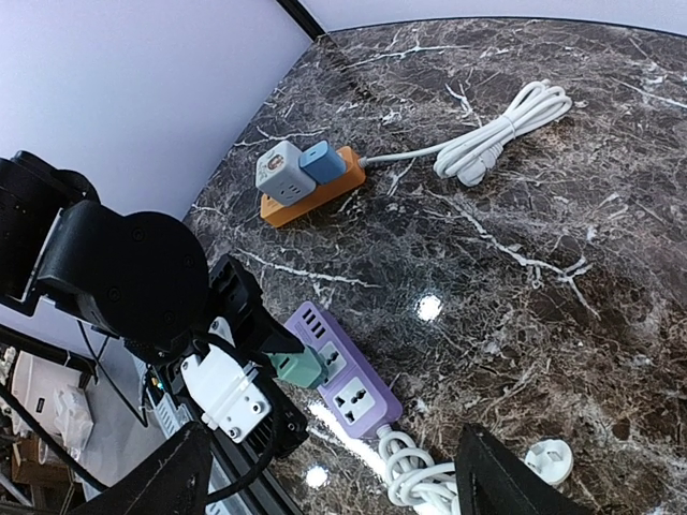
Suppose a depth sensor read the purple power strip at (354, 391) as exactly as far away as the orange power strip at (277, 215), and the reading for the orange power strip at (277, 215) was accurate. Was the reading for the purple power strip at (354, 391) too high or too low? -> too high
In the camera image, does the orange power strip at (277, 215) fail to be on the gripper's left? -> no
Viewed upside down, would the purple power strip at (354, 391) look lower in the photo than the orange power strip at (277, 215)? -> no
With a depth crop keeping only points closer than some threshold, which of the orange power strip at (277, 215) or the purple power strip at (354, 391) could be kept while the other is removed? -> the purple power strip
